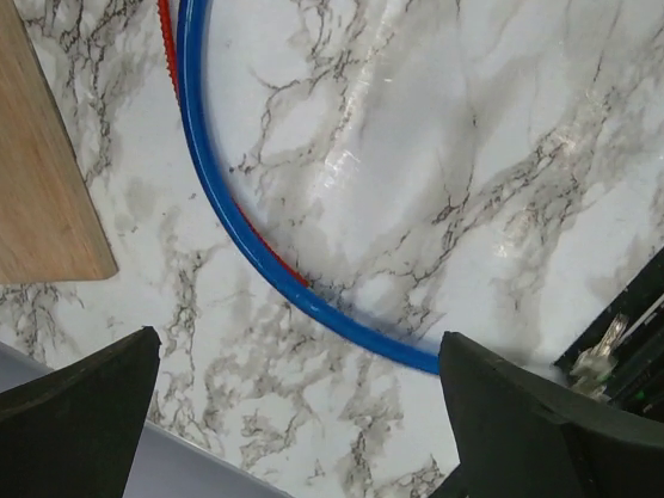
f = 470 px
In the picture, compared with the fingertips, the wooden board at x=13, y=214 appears higher.
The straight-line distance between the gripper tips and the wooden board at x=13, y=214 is 10.7 in.
